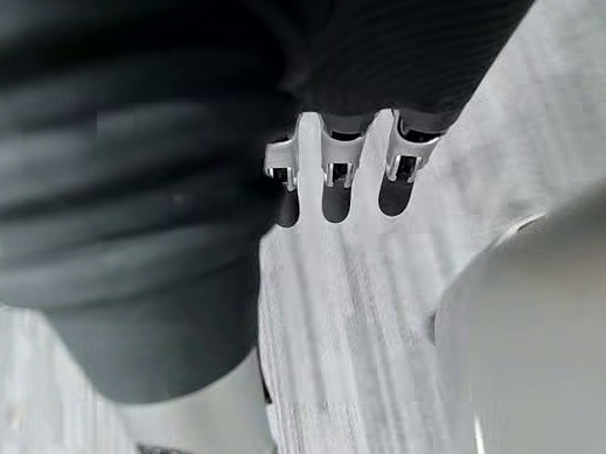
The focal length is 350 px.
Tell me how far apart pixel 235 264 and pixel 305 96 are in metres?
0.040

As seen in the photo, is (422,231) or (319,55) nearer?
(319,55)

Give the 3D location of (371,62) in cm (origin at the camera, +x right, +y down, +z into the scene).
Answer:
(1.4, -3.3, 7.3)

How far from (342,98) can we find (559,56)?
572mm

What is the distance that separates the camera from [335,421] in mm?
637

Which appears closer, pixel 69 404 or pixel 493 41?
pixel 493 41

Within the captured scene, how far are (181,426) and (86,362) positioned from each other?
0.020 m

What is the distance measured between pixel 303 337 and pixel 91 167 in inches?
27.62

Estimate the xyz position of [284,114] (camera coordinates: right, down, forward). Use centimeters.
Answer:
(-0.3, -2.0, 6.6)

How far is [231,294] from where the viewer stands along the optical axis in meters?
0.063

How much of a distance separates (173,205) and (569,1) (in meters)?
0.660

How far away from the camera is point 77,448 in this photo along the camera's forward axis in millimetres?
1216

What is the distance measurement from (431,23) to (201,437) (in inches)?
3.46

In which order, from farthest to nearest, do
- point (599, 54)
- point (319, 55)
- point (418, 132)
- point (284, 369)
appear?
point (284, 369) > point (599, 54) > point (418, 132) > point (319, 55)

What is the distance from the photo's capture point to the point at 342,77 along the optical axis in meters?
0.076

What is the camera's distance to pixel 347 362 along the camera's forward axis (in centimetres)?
64.2

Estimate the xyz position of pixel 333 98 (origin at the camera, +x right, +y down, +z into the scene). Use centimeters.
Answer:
(0.7, -2.9, 8.3)

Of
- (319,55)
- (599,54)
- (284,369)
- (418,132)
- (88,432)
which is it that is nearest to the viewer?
(319,55)

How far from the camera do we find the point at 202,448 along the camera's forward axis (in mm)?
65

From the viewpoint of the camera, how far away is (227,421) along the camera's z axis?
2.62 inches

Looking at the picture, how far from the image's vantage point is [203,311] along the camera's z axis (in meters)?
0.060

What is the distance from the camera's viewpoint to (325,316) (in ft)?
2.246
